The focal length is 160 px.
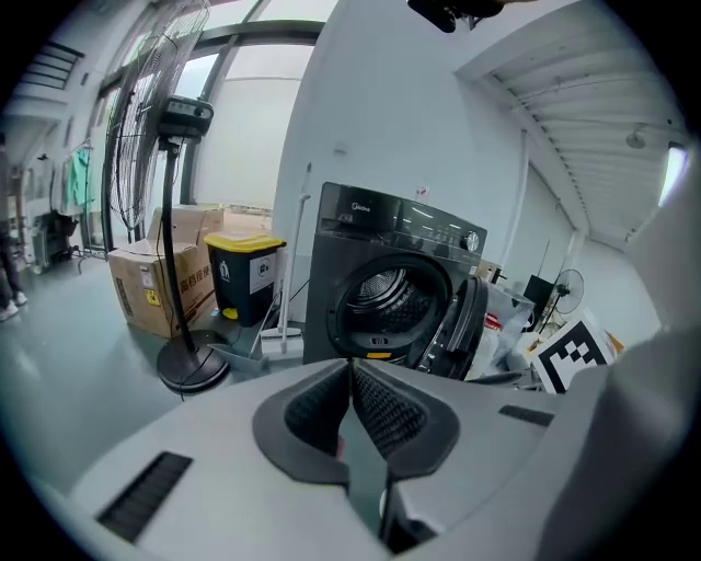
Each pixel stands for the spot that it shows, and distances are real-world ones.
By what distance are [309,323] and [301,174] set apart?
3.255ft

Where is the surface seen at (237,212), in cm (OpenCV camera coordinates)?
(-102.9, -59.6, 129.7)

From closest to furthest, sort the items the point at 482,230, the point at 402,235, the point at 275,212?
the point at 402,235 → the point at 482,230 → the point at 275,212

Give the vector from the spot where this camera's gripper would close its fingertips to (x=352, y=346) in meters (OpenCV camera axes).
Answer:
(0.002, 0.221, 0.514)

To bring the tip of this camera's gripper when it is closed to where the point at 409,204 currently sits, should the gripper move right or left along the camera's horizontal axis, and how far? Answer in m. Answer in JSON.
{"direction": "right", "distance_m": 0.158}

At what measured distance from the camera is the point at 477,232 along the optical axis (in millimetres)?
501

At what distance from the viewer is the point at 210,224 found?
38.06 inches

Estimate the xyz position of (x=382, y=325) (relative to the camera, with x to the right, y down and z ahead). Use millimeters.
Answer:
(140, 207, 678)

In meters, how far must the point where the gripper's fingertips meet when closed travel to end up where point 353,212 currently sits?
0.39

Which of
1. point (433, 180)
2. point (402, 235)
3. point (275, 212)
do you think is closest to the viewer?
point (402, 235)

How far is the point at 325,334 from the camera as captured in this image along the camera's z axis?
56.8 cm

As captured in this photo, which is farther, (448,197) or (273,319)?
(448,197)

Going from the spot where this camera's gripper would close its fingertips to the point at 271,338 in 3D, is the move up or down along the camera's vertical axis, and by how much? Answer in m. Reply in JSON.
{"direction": "down", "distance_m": 0.300}

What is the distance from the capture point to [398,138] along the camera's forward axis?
1.01 meters

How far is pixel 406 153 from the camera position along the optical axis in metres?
1.06

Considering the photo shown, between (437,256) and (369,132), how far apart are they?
1.10m

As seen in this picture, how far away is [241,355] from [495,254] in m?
2.50

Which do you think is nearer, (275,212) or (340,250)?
(340,250)

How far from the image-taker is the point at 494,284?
5.032 ft

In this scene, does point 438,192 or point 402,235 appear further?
point 438,192

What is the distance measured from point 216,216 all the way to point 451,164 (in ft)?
6.38

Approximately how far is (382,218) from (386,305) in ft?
1.16

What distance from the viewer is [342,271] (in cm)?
48.0

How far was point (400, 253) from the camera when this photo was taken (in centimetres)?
47.3

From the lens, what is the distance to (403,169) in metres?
1.10

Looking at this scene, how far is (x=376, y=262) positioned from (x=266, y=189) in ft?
4.38

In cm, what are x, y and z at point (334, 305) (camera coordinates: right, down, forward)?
(-4.8, 9.2, 53.3)
